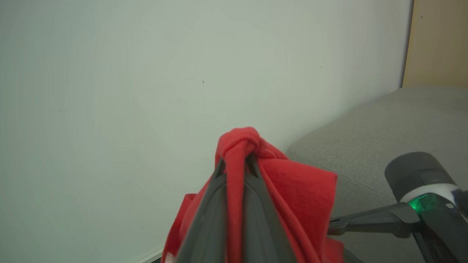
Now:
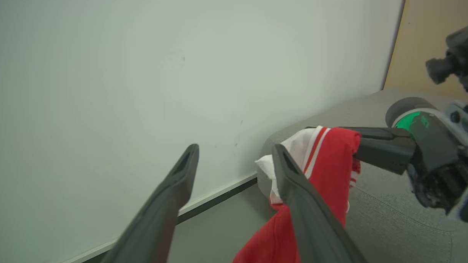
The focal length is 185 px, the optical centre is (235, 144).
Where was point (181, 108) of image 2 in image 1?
[203, 126]
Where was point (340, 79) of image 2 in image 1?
[356, 82]
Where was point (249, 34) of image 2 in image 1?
[261, 52]
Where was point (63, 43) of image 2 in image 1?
[99, 80]
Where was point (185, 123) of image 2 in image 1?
[207, 140]
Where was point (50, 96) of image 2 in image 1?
[90, 126]
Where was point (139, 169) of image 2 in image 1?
[168, 186]
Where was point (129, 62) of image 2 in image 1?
[155, 90]
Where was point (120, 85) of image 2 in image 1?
[149, 111]
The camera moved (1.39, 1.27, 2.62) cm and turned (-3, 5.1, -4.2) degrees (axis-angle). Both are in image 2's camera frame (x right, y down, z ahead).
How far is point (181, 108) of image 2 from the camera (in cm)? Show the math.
Same point in image 1: (203, 126)
Lens distortion: small
Without the rotation = (203, 126) rotated by (3, -5.1, 4.2) degrees = (187, 113)
Shift in x = 187 - 181 = 6 px, too small to triangulate
Estimated depth ~ 57.7 cm
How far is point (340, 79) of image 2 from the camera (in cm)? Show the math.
Same point in image 1: (356, 82)
Lens distortion: small
Without the rotation = (356, 82) rotated by (3, -5.1, 4.2) degrees = (340, 83)
Shift in y = 83 - 79 = 4 px, too small to triangulate
Estimated depth ~ 99.6 cm
